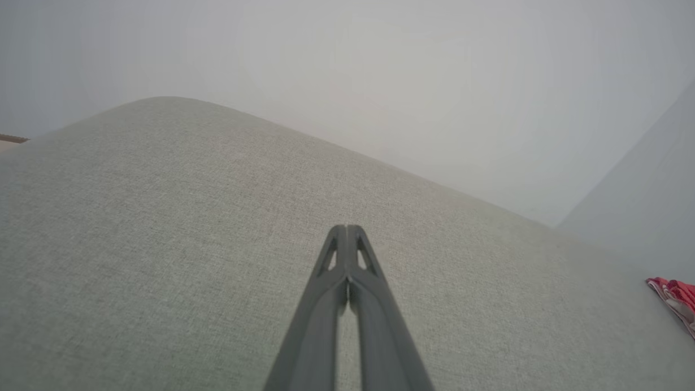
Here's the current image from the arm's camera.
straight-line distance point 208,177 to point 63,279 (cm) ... 13.5
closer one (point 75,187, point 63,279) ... point 63,279
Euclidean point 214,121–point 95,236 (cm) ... 21.5
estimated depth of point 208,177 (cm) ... 27.7
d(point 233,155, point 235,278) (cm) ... 16.2
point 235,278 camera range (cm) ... 20.4
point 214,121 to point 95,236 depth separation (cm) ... 17.2
